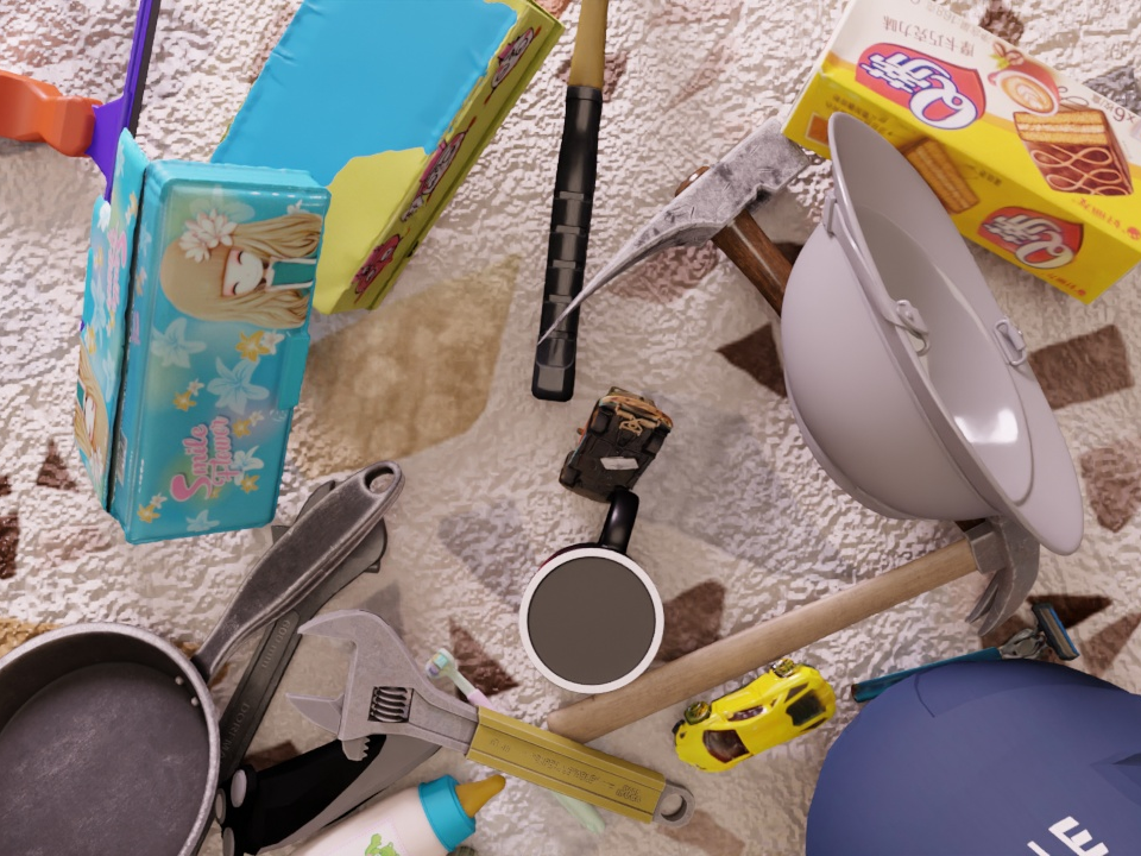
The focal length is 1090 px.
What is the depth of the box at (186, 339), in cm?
64.5
